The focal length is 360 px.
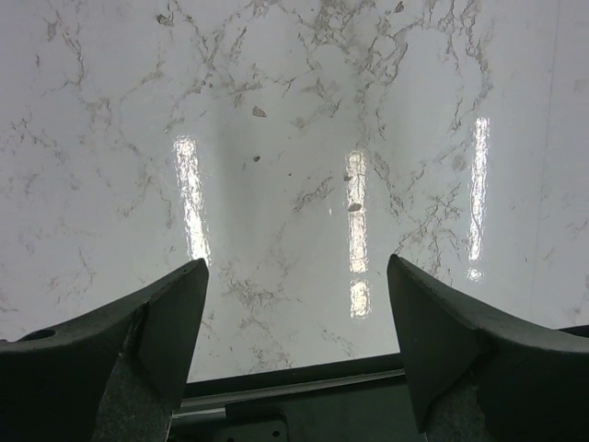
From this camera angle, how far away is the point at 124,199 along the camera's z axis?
0.868 ft

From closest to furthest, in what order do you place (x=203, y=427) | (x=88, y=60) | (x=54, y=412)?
(x=54, y=412), (x=88, y=60), (x=203, y=427)

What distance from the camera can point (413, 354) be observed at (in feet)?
0.38

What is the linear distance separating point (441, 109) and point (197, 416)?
329 mm

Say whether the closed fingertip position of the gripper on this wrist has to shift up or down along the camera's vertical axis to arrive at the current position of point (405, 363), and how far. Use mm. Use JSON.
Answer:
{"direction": "down", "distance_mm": 31}

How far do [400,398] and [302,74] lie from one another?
0.30m

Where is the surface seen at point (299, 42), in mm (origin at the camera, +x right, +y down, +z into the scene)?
(0, -128, 257)

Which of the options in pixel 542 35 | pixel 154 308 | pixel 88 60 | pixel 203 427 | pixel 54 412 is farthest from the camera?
pixel 203 427

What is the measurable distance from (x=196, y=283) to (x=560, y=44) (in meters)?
0.33

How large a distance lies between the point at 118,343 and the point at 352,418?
314 millimetres

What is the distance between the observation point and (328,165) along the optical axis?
0.917 feet

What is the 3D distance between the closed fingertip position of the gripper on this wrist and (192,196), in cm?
15.0

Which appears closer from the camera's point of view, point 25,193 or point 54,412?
point 54,412

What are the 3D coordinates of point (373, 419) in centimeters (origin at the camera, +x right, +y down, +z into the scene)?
(6.9, 18.6, 33.7)

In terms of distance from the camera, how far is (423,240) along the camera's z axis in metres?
0.31

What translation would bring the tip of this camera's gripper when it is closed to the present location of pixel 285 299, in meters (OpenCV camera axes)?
(-0.010, 0.046, 0.151)

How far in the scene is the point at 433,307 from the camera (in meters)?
0.10

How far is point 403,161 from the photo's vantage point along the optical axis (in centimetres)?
28.7

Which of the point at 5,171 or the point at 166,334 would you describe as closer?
the point at 166,334

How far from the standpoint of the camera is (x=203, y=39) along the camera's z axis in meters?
0.25

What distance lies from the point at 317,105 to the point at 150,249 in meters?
0.17

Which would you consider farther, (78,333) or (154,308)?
(154,308)

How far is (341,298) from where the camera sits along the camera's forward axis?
1.009 ft

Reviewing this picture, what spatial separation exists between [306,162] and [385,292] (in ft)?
0.43

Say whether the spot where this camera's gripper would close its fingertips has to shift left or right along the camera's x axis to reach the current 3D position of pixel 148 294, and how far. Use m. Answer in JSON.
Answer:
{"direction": "left", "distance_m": 0.042}

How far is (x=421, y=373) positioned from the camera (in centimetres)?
10.8

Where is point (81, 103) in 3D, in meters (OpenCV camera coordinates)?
(-0.150, -0.082, 0.246)
